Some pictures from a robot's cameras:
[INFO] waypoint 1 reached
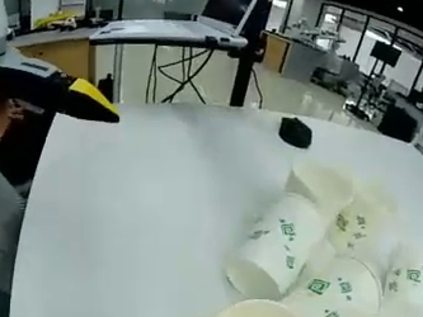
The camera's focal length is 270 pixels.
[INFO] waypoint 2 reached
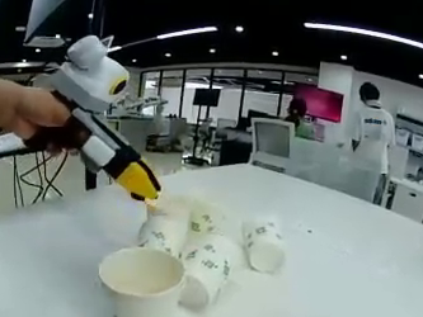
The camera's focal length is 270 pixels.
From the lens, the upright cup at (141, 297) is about 17.3 cm away.
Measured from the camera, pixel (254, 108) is 553.5 cm away.
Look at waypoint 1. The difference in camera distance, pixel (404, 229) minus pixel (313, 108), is -311.7 cm.
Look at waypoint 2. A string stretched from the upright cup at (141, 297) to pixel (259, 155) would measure 224.5 cm.
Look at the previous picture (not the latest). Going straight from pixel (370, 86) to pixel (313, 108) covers 163.7 cm.
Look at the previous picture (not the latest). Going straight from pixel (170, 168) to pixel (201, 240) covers 12.3 cm.
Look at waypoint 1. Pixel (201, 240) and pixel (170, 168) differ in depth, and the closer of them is pixel (201, 240).
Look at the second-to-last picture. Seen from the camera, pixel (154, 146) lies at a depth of 38.7 cm.
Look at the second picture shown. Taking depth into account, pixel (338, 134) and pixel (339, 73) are 122.8 cm apart.
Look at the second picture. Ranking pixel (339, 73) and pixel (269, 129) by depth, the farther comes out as pixel (339, 73).
